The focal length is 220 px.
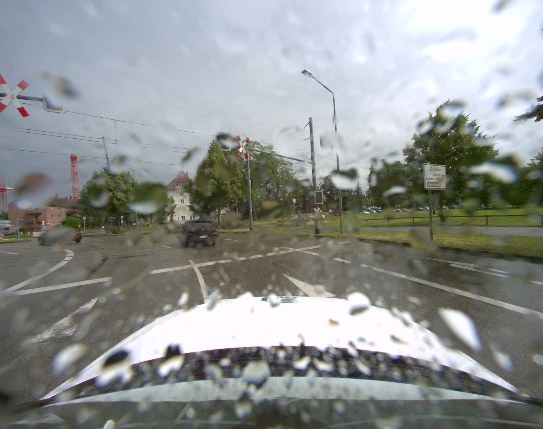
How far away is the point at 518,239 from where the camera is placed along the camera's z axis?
341 inches

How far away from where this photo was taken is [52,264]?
8796 mm

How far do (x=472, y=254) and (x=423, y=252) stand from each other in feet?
4.73

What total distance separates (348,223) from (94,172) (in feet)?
127

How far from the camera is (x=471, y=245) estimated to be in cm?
772

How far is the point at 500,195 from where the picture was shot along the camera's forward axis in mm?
38714

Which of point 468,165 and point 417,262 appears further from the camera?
point 468,165

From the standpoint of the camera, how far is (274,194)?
4239 centimetres

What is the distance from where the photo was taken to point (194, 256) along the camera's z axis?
11.2 m

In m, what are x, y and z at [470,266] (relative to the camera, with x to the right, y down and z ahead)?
(5.12, 1.33, 5.44)

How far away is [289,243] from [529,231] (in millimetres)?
11647

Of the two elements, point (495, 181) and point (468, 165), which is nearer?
point (468, 165)

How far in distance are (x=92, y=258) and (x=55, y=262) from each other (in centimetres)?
119

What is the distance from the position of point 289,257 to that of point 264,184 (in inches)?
1391

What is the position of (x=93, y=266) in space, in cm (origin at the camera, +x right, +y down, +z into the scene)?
(-645, 186, 803)

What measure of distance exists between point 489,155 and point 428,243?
40.1 ft

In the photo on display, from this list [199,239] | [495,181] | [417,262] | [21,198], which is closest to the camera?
[417,262]

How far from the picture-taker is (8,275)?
7.21 meters

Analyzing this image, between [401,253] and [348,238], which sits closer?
[401,253]

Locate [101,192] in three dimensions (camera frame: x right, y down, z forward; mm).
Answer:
(-24977, -3199, 32409)

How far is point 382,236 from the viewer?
11.6 meters

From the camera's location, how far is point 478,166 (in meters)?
16.4

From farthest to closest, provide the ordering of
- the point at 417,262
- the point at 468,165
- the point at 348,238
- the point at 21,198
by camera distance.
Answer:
1. the point at 21,198
2. the point at 468,165
3. the point at 348,238
4. the point at 417,262
